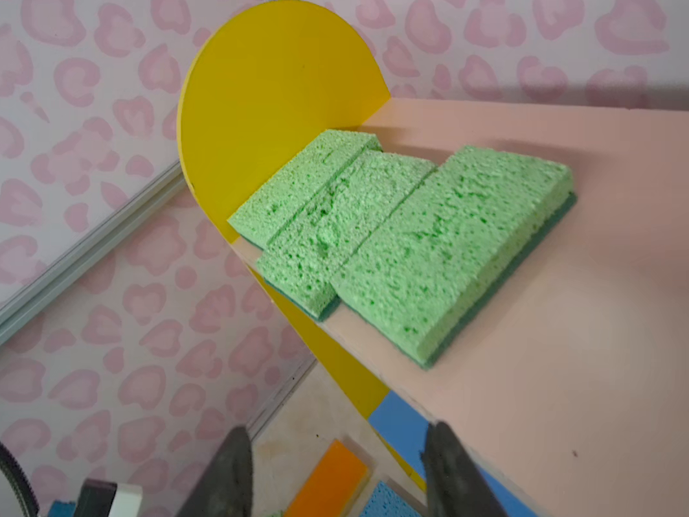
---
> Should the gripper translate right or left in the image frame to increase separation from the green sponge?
left
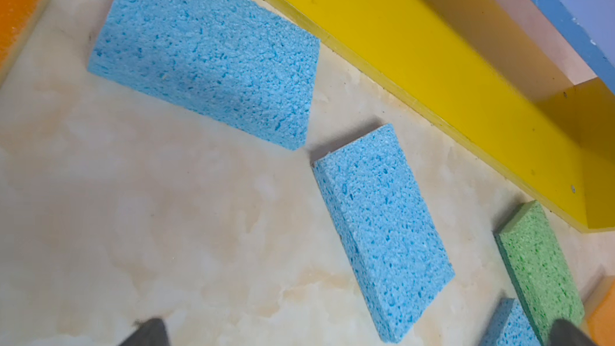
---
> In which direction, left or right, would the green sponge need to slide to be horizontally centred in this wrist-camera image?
left
